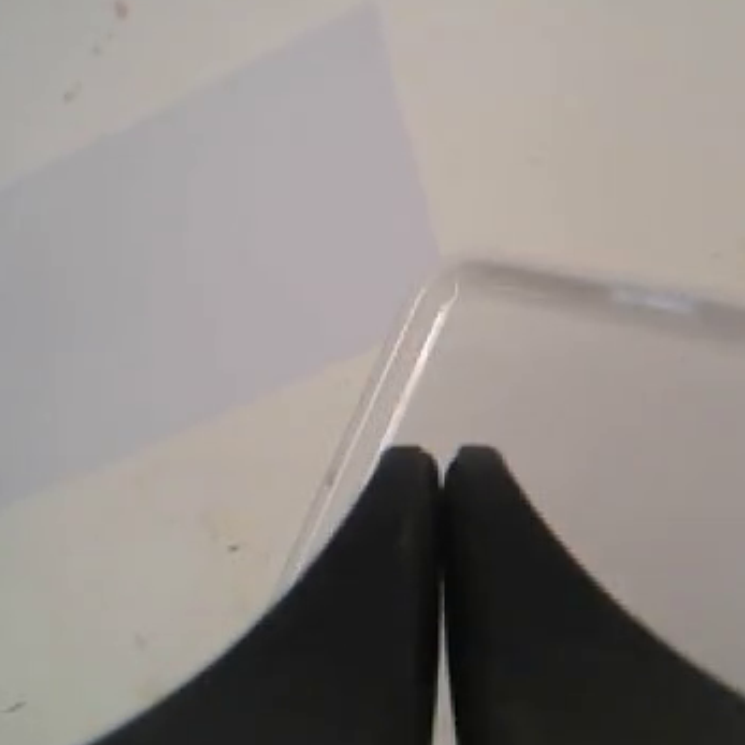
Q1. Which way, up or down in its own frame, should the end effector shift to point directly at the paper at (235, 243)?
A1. down

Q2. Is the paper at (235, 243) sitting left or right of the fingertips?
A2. left

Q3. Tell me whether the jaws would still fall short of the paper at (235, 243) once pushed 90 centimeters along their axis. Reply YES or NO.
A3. NO

